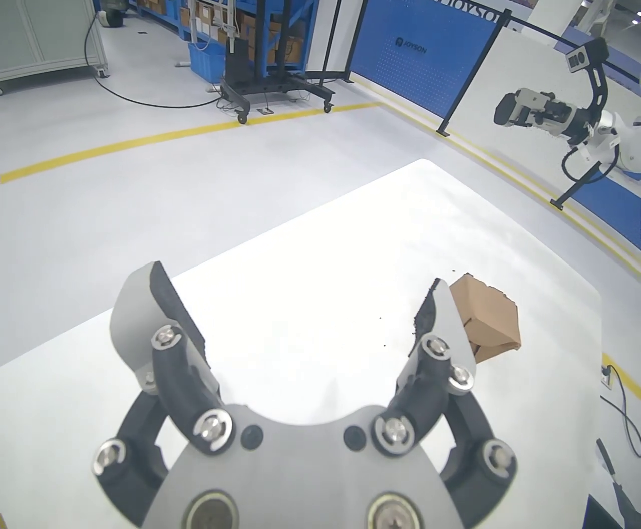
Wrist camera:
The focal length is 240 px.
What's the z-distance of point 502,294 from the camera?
The distance from the camera to point 502,294 is 12.2in.
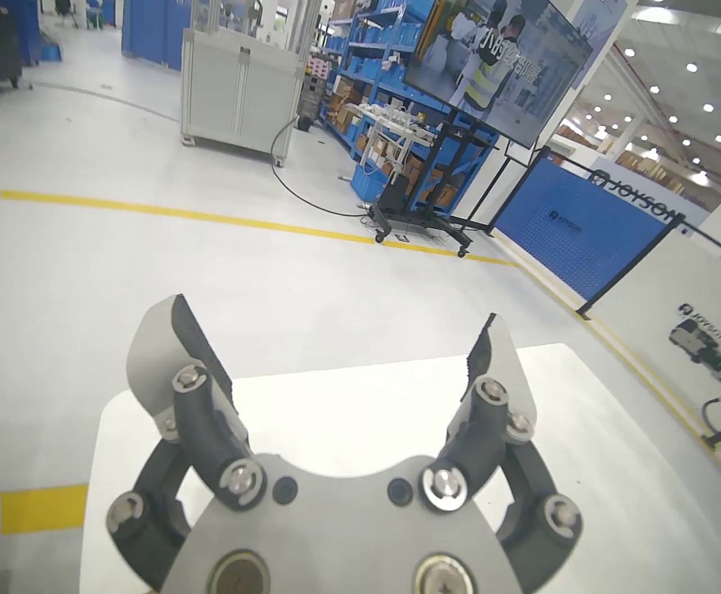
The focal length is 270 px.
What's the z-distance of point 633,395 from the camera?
The distance from the camera to point 633,395 is 74.5in.
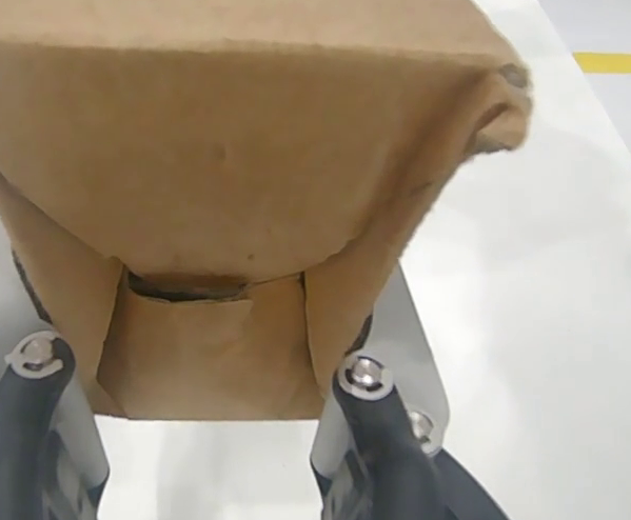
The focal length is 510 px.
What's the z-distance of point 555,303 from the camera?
The distance from the camera to point 555,303 is 12.3in.
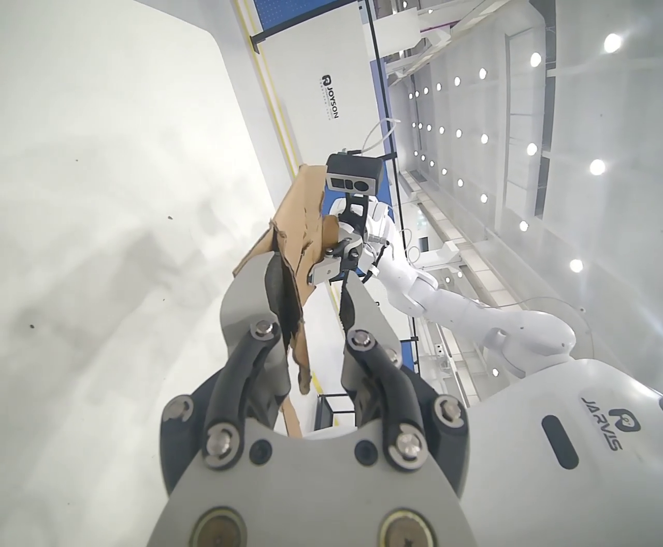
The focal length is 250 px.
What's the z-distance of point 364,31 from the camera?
The distance from the camera to point 364,31 is 87.6in.
